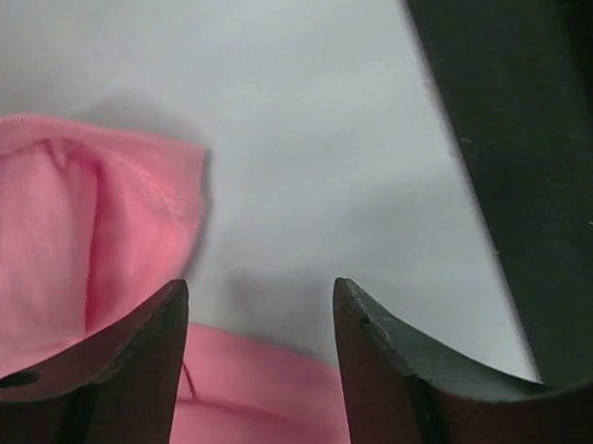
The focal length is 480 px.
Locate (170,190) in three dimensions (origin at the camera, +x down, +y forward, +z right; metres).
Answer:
(-0.011, 0.164, -0.044)

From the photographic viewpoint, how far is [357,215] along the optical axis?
0.156m

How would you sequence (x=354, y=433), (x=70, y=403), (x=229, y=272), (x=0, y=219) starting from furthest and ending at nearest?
(x=229, y=272)
(x=0, y=219)
(x=354, y=433)
(x=70, y=403)

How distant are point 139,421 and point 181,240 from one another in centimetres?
8.5

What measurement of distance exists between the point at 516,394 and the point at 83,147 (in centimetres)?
14.3

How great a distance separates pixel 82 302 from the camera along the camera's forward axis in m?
0.162

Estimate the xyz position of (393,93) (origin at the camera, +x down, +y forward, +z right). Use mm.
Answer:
(-37, 142, 28)

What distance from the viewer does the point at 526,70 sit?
0.427 ft

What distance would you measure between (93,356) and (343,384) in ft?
0.239

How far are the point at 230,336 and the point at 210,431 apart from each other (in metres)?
0.043

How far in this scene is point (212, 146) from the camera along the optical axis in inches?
6.59

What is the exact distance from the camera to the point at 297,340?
0.585 ft

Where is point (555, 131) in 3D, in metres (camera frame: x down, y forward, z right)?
(-0.024, 0.132, 0.069)

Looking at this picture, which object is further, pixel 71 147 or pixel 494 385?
pixel 71 147

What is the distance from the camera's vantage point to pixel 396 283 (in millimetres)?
158

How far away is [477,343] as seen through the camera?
15.5 cm

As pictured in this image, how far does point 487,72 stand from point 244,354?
120mm

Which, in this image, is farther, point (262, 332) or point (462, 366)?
point (262, 332)

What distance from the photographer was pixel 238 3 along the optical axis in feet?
0.492

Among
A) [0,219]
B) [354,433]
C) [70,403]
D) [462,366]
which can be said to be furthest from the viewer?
[0,219]

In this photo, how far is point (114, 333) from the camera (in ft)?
0.317

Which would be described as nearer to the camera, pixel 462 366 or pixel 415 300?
pixel 462 366

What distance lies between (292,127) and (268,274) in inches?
2.12
